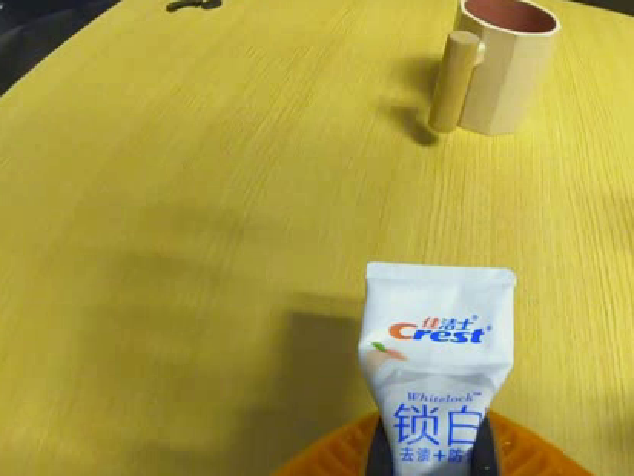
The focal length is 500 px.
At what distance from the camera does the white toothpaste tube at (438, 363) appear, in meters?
0.131 m

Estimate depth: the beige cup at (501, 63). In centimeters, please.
29.7 cm

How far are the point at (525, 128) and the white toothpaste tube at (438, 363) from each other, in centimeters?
30.1 cm

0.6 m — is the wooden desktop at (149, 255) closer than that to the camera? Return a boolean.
true

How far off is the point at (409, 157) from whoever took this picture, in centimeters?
34.2 cm

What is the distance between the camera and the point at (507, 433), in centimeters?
11.9 cm

